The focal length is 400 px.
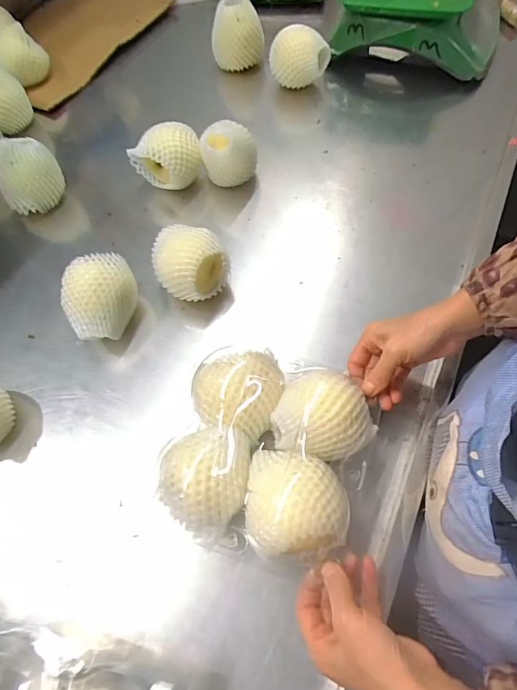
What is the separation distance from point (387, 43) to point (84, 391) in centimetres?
76.3

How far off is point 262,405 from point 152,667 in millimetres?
245

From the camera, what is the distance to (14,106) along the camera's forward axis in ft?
2.197

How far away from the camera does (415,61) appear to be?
72.5 cm

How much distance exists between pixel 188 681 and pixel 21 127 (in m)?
0.825

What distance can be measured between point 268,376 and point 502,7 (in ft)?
3.006

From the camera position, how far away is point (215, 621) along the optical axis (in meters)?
0.372

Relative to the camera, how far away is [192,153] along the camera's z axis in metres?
0.582

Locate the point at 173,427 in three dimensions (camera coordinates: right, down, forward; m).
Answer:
(-0.098, 0.095, 0.464)

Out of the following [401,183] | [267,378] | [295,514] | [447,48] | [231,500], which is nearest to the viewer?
[295,514]

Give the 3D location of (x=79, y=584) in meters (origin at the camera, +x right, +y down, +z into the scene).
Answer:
(-0.175, 0.233, 0.391)

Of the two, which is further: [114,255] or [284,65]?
[284,65]

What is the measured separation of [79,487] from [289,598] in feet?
0.812

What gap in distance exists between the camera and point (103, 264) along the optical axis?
18.52 inches

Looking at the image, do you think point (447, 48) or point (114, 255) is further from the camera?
point (447, 48)

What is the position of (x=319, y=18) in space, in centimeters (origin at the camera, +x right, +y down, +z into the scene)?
(13.1, -70.3, 86.8)

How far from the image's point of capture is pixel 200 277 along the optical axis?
484 millimetres

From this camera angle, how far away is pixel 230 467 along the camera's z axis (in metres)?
0.360

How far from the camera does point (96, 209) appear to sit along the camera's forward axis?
684 millimetres

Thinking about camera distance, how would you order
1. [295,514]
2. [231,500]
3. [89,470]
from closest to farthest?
[295,514] < [231,500] < [89,470]

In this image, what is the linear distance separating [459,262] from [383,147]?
26.1 centimetres

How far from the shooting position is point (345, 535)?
13.56 inches

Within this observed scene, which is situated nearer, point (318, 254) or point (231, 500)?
point (231, 500)
